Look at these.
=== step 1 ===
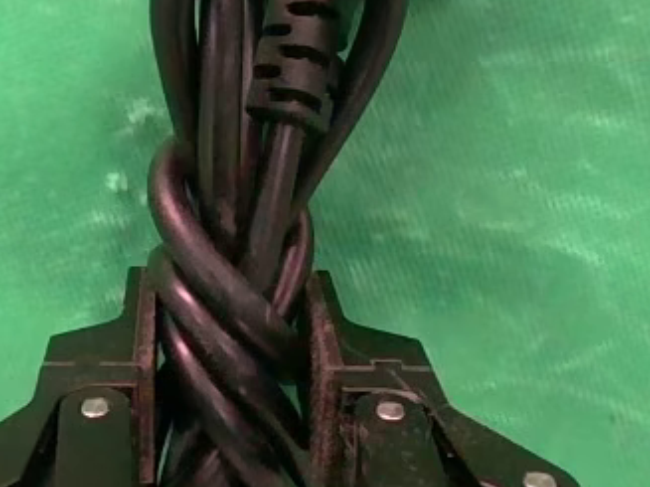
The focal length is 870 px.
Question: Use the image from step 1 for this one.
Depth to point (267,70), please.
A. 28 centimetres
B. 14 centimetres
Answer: B.

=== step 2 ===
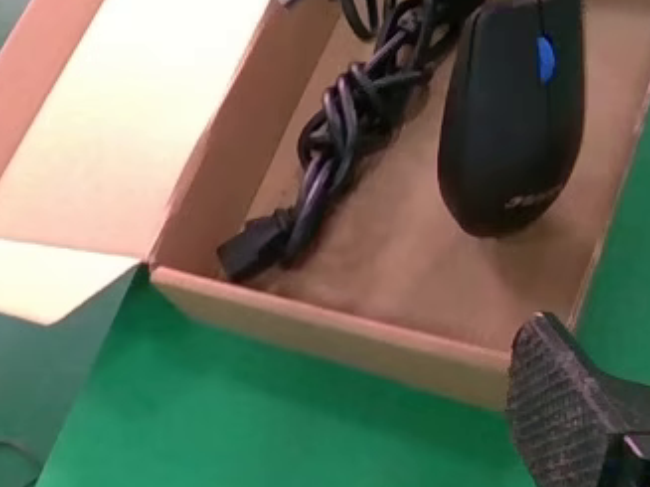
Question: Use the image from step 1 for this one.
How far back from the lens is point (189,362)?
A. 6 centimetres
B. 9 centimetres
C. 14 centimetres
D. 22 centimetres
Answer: C.

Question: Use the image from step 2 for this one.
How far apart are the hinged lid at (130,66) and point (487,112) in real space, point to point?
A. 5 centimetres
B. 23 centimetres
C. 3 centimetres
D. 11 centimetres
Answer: B.

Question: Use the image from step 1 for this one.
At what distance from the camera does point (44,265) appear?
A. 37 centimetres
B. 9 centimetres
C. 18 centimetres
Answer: C.

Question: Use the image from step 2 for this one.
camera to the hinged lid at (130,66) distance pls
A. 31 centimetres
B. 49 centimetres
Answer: B.

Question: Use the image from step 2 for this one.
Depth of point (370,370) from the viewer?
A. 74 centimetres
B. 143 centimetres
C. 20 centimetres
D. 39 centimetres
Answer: D.

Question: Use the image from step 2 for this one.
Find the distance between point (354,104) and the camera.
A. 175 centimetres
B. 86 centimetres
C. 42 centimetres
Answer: C.

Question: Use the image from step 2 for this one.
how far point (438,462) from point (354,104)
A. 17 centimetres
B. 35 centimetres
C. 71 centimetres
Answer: A.

